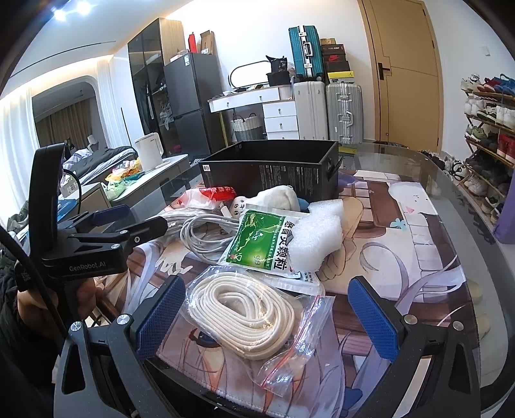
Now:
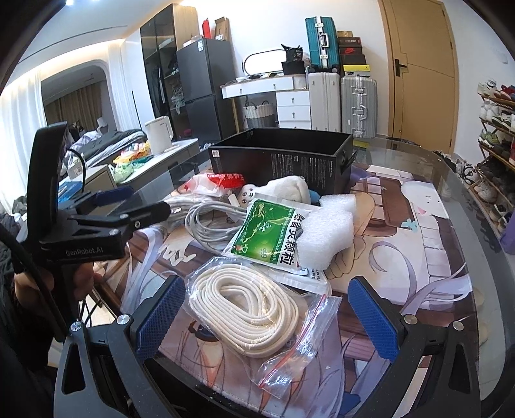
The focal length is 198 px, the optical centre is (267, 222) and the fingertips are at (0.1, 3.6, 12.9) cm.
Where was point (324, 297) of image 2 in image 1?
[318, 298]
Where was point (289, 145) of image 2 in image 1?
[277, 156]
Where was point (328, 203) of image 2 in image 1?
[316, 209]
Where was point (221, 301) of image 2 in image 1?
[219, 308]
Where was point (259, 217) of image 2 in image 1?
[251, 227]
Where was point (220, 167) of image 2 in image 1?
[211, 181]
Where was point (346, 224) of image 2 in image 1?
[334, 227]
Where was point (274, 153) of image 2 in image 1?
[262, 164]
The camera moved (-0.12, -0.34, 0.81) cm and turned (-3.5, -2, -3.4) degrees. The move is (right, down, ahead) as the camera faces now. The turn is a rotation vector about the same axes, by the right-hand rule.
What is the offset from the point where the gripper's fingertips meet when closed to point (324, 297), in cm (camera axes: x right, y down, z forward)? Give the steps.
Same point in image 1: (318, 298)
Lens distortion: small
With the camera's turn undone = (318, 298) rotated by (3.5, 2, 3.4) degrees = (320, 288)
Shift in y = 288 - 297 = -9 px, too small to triangulate
Depth ≈ 12.8 cm
Right of the camera ≈ 4.1 cm
Down from the camera ≈ 5.3 cm
Offset = (right, down, depth) - fingertips = (4.1, 5.3, 12.8) - (0.1, 3.6, 12.9) = (4.0, 1.7, -0.1) cm
Between the fingers? maybe
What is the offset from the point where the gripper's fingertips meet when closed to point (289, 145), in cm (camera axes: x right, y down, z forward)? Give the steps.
Same point in image 1: (277, 156)
Lens distortion: small
With the camera's turn undone = (277, 156) rotated by (3.5, 2, 3.4) degrees = (289, 143)
Shift in y = 143 - 145 = -2 px, too small to triangulate
Depth ≈ 29.8 cm
Right of the camera ≈ 3.6 cm
Down from the camera ≈ -12.3 cm
Offset = (right, down, depth) - fingertips = (3.6, -12.3, 29.8) - (0.1, 3.6, 12.9) = (3.5, -15.9, 16.9) cm
Between the fingers? no
